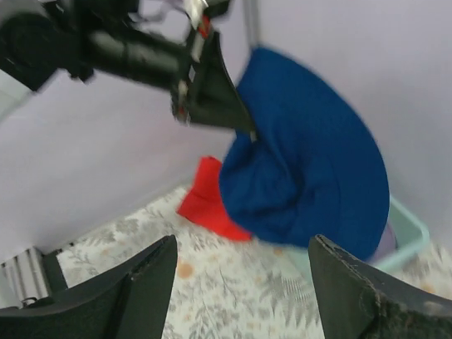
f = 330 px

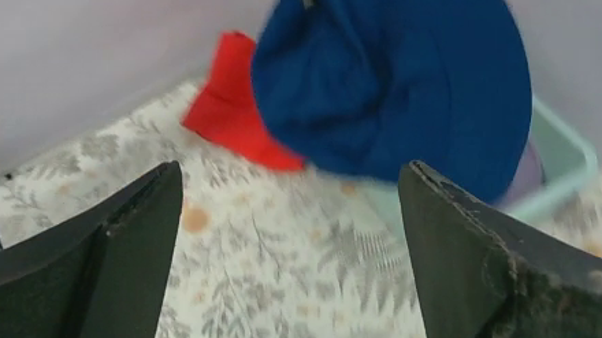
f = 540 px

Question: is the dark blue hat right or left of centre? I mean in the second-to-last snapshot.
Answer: right

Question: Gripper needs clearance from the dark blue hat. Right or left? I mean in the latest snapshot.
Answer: left

